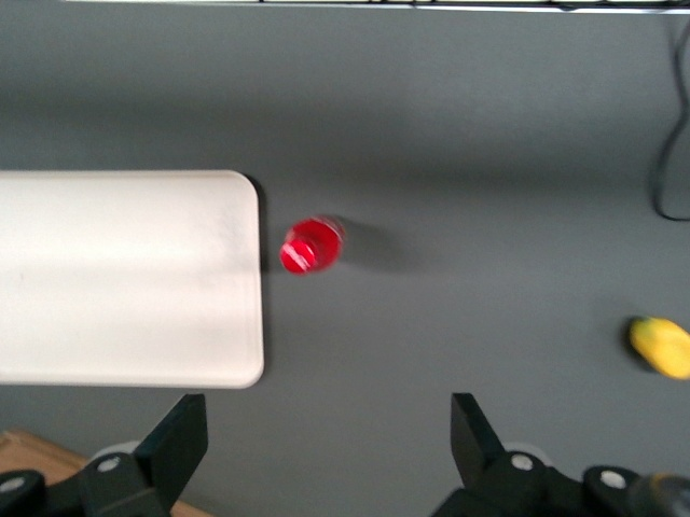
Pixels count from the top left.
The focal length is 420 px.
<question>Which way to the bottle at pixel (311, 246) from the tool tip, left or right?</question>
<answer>left</answer>
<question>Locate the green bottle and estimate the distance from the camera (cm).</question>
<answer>no green bottle in this image</answer>
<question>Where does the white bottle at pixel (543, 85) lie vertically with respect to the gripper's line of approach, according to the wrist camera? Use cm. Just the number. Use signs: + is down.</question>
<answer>not found</answer>
